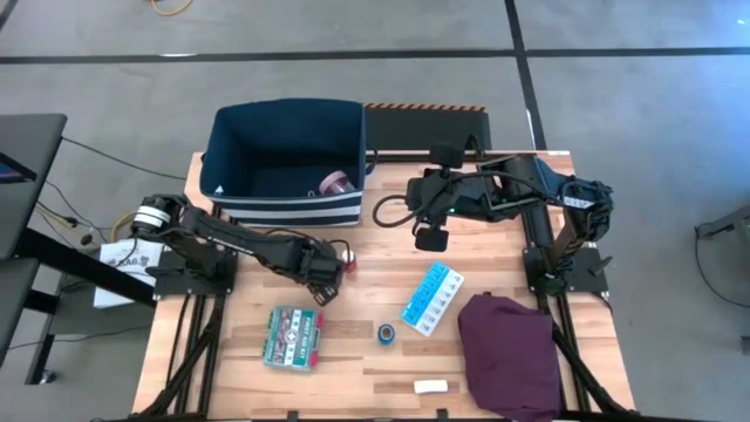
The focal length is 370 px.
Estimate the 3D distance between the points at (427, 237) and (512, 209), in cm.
16.8
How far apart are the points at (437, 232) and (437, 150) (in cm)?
14.0
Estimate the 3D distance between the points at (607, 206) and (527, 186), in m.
0.20
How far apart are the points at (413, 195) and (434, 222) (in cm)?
9.1
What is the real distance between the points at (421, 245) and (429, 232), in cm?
2.6
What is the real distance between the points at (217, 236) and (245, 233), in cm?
5.1
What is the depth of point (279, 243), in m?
0.74
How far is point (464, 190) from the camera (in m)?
0.51
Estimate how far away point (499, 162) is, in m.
0.54
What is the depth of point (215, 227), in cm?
68.0
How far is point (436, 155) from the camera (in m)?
0.63
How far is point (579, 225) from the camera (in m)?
0.67
